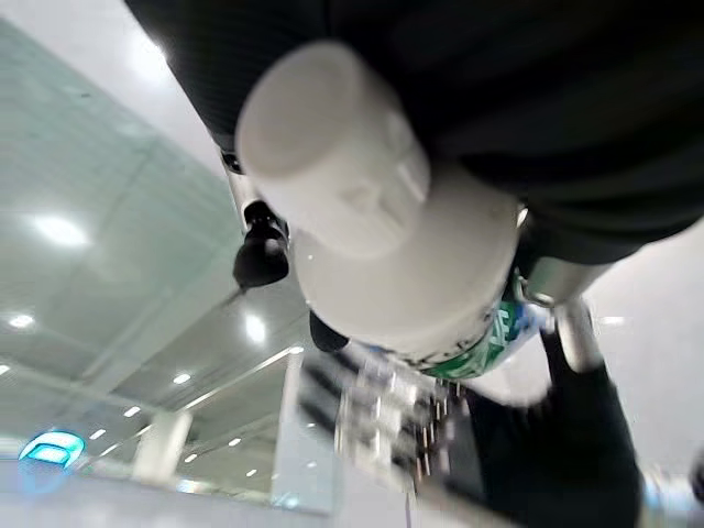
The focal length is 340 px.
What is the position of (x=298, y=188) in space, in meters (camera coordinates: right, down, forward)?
(-0.011, -0.017, 0.060)

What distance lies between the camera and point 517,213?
0.079 m

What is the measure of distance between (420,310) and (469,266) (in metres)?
0.015

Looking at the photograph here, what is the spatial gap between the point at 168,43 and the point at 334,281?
0.206 feet

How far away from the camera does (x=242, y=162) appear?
2.53 inches

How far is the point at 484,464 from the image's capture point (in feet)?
0.564

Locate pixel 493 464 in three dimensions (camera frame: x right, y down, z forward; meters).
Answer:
(0.066, 0.089, 0.170)

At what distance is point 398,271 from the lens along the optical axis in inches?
3.25

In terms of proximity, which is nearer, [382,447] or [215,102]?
[215,102]

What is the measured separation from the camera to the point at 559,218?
0.229ft

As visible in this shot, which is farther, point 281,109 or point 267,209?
point 267,209

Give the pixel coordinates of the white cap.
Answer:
(352,187)

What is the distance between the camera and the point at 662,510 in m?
0.145

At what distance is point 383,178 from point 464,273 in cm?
2.9

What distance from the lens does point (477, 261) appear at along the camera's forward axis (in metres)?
0.081

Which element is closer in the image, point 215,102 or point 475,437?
point 215,102

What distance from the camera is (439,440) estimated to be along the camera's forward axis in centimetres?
18.7
